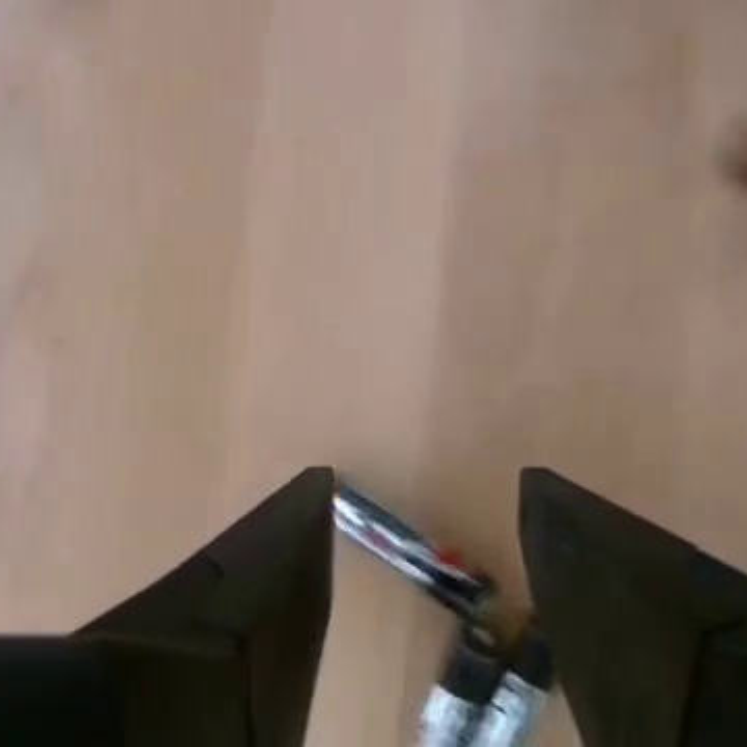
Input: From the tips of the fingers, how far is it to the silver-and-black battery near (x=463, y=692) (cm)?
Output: 4.3
